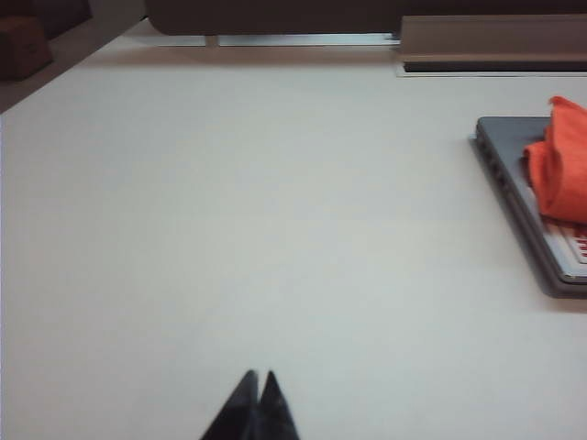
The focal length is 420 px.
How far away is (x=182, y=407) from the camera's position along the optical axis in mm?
216

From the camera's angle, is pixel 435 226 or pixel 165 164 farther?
pixel 165 164

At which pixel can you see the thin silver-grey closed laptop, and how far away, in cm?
(525, 196), 31.7 cm

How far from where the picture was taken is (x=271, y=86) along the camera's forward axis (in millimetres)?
576

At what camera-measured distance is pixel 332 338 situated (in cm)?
24.7

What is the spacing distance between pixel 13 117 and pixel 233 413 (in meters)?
0.580

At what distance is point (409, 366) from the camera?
23.1cm

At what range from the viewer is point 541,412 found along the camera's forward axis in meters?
0.208

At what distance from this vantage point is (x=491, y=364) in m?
0.230

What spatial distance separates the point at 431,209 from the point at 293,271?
132mm

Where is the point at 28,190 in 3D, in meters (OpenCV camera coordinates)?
(-0.251, -0.028, 0.385)

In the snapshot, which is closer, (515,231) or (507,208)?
(515,231)

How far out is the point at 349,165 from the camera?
1.326ft

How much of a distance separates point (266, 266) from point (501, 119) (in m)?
0.290

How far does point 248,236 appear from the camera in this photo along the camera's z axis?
32.4 centimetres

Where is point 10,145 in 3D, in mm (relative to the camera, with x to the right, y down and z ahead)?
(-319, -83, 458)

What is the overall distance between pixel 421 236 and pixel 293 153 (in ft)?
0.555

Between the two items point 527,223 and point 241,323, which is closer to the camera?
point 241,323
